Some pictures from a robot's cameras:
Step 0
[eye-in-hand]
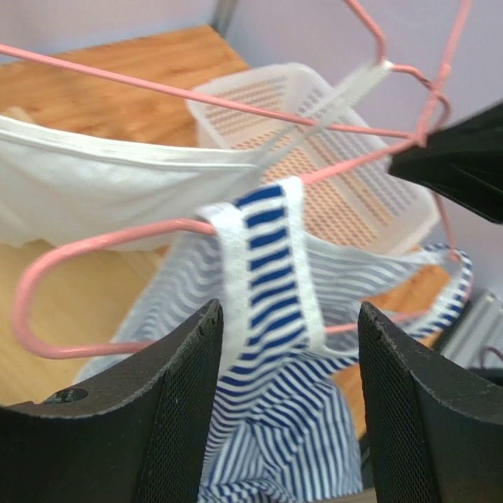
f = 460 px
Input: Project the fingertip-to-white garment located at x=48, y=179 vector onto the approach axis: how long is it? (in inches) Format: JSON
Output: {"value_in": 5.2}
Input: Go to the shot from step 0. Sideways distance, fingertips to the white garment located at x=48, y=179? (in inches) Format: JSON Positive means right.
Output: {"right_in": -5.9}
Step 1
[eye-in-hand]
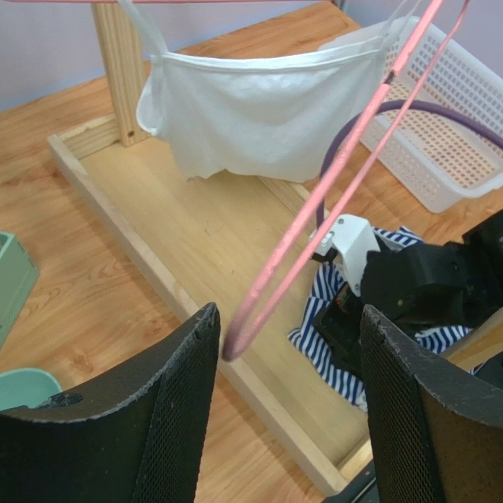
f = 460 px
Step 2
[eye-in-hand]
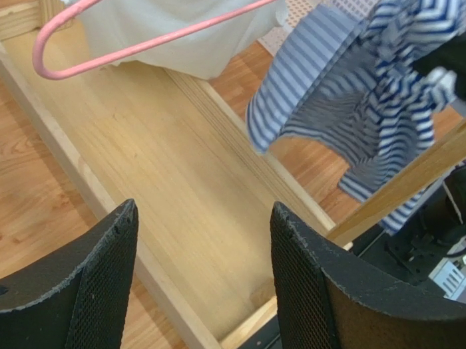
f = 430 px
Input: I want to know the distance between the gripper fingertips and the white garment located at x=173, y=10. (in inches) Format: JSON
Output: {"value_in": 14.4}
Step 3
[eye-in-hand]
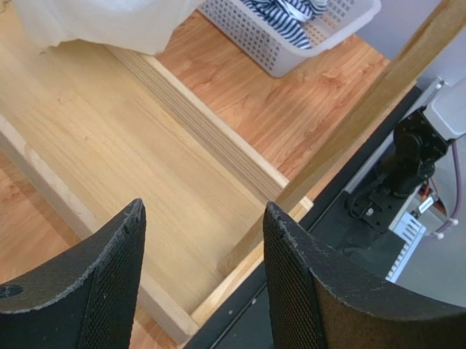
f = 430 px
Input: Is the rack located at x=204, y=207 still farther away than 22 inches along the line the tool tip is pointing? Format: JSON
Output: {"value": false}
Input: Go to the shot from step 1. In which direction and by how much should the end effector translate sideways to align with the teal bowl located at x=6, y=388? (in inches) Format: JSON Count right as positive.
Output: {"right_in": -11.3}
